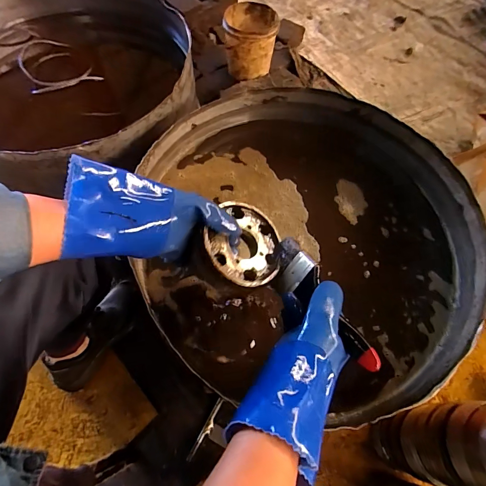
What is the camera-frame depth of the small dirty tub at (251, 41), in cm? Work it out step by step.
Opposite edges: (251, 2), (251, 79)
Actual size parallel to the image plane: about 21.4 cm
Size in pixels = 79 - 2 = 77 px
Focal length: about 330 px
Distance from the camera = focal length * actual size / size in pixels = 330 * 21.4 / 77 = 91.7 cm
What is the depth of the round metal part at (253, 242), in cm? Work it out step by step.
Opposite edges: (242, 202), (242, 287)
Actual size parallel to the image plane: about 11.1 cm
Size in pixels = 287 - 202 = 85 px
Distance from the camera = focal length * actual size / size in pixels = 330 * 11.1 / 85 = 43.1 cm
